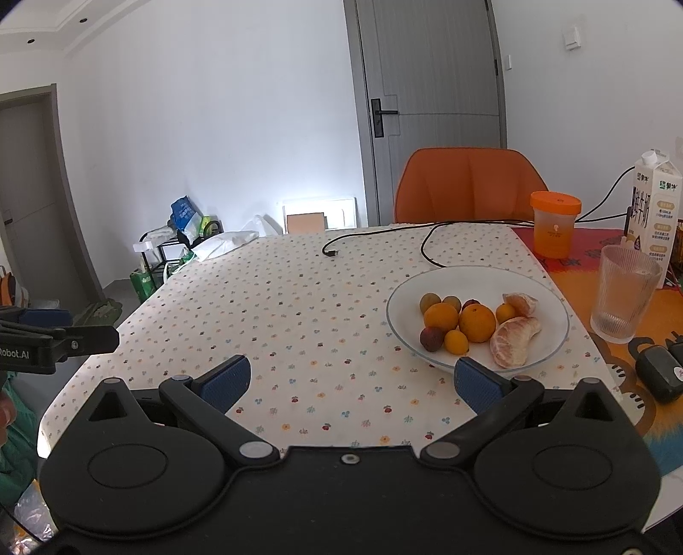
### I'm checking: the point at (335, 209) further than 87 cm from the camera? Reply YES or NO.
YES

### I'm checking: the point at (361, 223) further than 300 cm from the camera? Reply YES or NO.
NO

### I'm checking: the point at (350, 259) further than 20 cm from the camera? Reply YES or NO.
YES

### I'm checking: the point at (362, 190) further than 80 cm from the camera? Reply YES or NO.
YES

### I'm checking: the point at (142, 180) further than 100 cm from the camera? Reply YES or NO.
YES

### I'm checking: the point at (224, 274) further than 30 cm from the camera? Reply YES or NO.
YES

